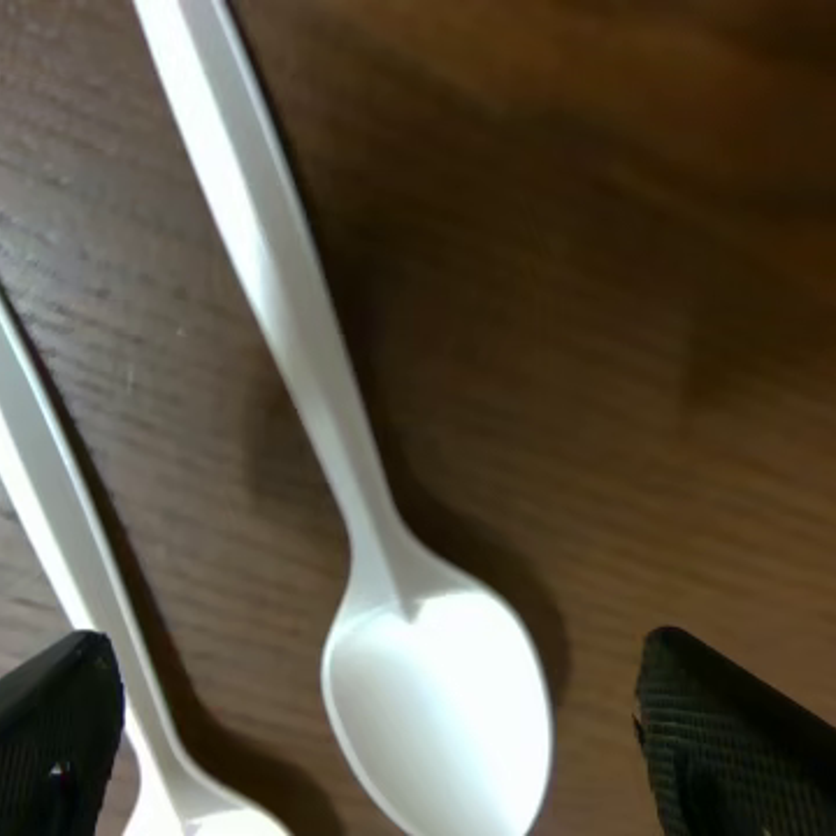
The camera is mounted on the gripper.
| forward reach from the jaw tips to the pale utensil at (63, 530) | 3.3 centimeters |
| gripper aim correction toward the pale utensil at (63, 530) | left: 5.0 centimeters, then up: 0.2 centimeters |
